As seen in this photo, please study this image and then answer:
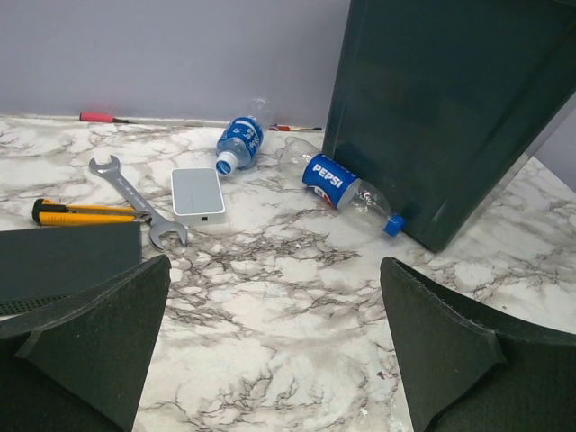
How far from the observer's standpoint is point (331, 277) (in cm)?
46.9

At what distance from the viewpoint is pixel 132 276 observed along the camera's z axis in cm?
11.7

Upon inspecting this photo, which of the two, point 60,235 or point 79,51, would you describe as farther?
point 79,51

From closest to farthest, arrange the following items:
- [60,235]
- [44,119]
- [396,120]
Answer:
[60,235], [396,120], [44,119]

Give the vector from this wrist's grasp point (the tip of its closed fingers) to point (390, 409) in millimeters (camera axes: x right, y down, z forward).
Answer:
(109, 176, 212)

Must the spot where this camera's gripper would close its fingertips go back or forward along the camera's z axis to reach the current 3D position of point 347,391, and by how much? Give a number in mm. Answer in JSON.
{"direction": "forward", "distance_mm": 216}

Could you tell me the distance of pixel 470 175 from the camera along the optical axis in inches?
16.89

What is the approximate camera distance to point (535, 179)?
2.485 feet

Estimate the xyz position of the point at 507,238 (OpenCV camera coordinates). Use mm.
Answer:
(367, 31, 593)

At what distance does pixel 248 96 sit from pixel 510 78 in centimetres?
46.3

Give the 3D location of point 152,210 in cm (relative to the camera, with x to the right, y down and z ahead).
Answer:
(-19.4, -1.4, 49.2)

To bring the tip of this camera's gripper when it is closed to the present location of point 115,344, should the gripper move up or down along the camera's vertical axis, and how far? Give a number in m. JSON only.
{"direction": "down", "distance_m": 0.017}

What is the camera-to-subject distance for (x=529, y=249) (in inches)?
22.93

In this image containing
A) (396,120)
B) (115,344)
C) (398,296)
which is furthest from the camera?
(396,120)

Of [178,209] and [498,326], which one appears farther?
[178,209]

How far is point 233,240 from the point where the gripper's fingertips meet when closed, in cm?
34.3

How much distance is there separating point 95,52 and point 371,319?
60.3 centimetres

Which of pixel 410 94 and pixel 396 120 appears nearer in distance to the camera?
pixel 410 94

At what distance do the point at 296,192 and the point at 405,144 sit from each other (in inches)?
7.46

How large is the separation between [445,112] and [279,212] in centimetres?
26.4

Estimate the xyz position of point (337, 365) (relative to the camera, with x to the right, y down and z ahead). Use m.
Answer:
(0.050, 0.159, 0.384)

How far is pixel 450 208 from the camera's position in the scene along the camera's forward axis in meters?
0.470

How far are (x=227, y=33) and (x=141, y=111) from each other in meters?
0.218

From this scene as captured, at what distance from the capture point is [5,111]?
615mm

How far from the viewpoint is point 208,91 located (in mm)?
664

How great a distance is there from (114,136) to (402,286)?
24.33 inches

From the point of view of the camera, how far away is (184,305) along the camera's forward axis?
1.322ft
